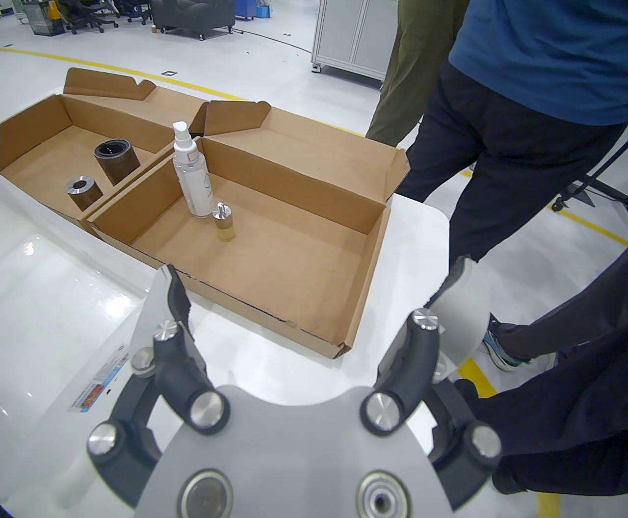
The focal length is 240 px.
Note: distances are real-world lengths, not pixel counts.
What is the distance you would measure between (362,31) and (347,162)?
2794 mm

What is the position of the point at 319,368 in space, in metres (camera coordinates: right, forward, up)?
(0.016, 0.269, -0.141)

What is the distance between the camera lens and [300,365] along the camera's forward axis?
269 millimetres

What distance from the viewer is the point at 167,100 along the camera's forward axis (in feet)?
1.94

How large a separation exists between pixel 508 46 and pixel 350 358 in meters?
0.58

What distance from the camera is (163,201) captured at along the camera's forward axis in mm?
359

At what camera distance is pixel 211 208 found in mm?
370

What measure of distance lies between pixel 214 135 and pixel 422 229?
1.327ft

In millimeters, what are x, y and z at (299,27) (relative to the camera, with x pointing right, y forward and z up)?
(-101, 3970, 3912)

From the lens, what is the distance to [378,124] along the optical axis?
1.00 m

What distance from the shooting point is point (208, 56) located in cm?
251.6

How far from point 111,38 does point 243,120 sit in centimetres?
389.7

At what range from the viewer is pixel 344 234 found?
0.39 metres

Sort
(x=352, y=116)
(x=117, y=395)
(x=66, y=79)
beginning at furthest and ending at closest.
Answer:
1. (x=352, y=116)
2. (x=66, y=79)
3. (x=117, y=395)

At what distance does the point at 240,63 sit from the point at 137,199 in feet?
9.72

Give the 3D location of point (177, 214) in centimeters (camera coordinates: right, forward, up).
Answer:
(-20.3, 37.0, 5.3)

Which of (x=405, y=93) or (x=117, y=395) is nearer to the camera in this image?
(x=117, y=395)

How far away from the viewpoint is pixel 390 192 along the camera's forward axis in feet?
1.14

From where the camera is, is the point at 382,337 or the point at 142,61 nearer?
the point at 382,337

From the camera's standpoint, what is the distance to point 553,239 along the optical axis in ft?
4.50

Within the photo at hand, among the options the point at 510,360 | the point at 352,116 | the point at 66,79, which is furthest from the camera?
the point at 352,116

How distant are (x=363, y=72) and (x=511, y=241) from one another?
92.56 inches

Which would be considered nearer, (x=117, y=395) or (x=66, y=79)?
(x=117, y=395)
